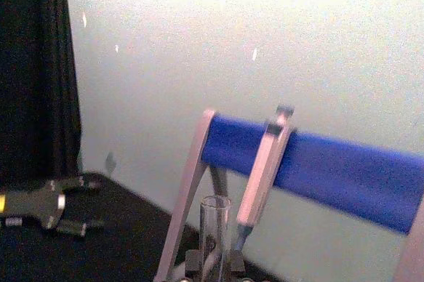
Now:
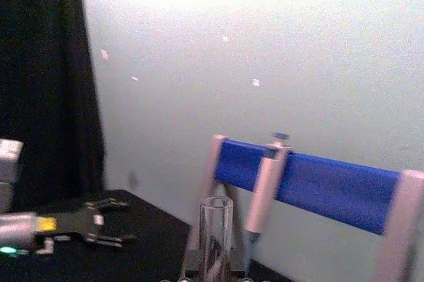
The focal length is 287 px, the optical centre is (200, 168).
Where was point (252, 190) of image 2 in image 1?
[246, 174]
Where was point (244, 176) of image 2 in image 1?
[238, 159]
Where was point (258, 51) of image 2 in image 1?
[259, 17]
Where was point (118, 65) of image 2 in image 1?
[99, 32]
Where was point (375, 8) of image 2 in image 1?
out of view
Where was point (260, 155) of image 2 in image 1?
[257, 134]
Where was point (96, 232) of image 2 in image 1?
[55, 217]
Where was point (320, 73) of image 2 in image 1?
[331, 43]
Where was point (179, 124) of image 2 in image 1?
[163, 101]
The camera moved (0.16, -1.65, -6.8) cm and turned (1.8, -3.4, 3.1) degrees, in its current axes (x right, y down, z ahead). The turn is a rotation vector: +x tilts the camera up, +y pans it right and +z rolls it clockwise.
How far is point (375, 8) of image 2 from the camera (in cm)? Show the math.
Match in image 1: out of view, so can't triangulate
Estimated depth ≈ 36.8 cm
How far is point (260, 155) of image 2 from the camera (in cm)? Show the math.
Match in image 1: (257, 134)
Lens distortion: small
Without the rotation = (257, 134) rotated by (-1.8, 3.4, -3.1) degrees = (273, 139)
Disparity in y = 139 - 155 = -16 px
Pixels from centre = 139 - 168 = -29 px
Depth = (focal length × move down - pixels from centre × move ahead) / disparity = (287 × (-1.65) - (-29) × (-6.8)) / (-16) = (-473.55 - 197.2) / (-16) = -670.75 / (-16) = 41.9 cm
